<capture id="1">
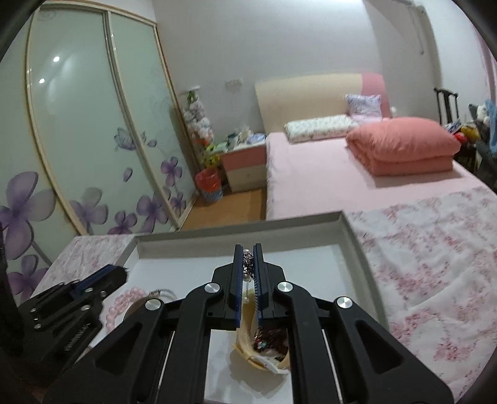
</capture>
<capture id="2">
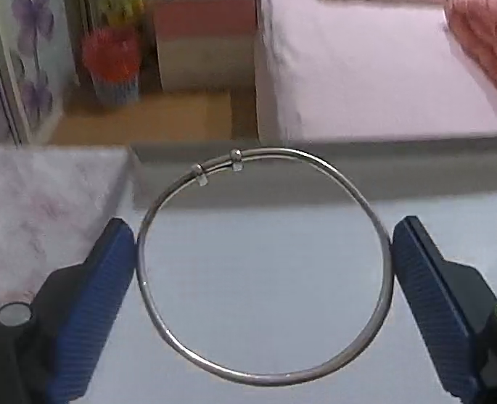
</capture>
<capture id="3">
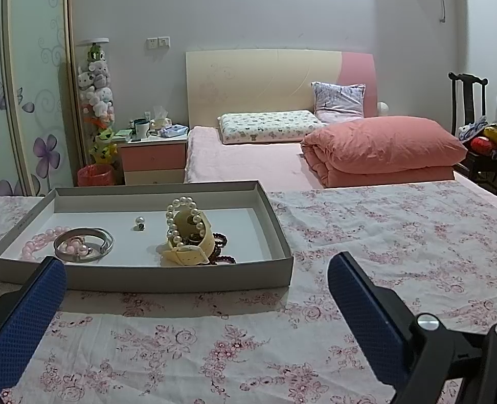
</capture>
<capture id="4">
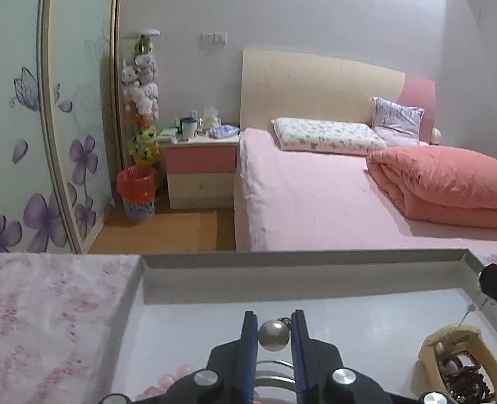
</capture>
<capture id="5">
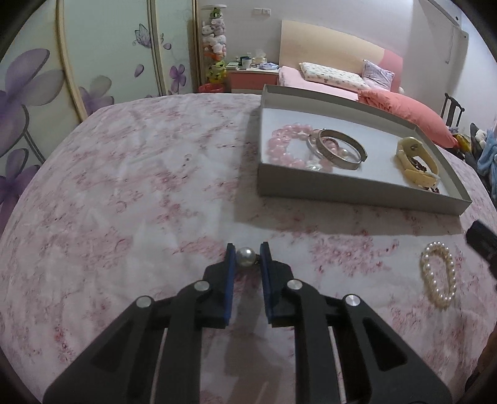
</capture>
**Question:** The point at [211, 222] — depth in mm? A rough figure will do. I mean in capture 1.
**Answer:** 1656mm

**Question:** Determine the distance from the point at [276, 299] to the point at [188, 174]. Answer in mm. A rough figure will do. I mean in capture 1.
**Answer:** 2090mm

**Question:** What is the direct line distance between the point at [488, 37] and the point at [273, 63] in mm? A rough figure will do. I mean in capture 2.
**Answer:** 621mm

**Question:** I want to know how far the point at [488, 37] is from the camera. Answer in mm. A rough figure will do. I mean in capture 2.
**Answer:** 1054mm

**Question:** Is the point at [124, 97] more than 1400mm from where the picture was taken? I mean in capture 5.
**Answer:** No

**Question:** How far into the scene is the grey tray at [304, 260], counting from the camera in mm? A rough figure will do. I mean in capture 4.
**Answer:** 243mm

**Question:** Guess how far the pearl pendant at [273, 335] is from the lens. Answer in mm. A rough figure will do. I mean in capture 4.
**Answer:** 112mm

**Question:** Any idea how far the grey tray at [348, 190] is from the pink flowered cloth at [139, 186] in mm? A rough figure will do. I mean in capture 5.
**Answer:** 189mm

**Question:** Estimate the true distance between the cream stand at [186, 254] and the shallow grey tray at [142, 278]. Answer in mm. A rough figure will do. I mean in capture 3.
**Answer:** 55mm

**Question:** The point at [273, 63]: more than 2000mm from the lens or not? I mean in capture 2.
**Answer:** No

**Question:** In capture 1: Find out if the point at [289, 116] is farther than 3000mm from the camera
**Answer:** No

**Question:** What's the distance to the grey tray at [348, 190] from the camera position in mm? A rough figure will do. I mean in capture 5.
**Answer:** 141mm

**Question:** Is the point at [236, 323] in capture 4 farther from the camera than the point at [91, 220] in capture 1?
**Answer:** No

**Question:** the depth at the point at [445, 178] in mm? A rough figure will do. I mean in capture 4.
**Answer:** 933mm

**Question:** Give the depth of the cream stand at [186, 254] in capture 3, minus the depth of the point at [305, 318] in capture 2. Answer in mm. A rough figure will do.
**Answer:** 101mm

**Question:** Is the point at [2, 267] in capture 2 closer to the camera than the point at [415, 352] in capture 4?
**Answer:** No

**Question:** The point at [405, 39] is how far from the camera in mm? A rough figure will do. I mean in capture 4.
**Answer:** 1787mm

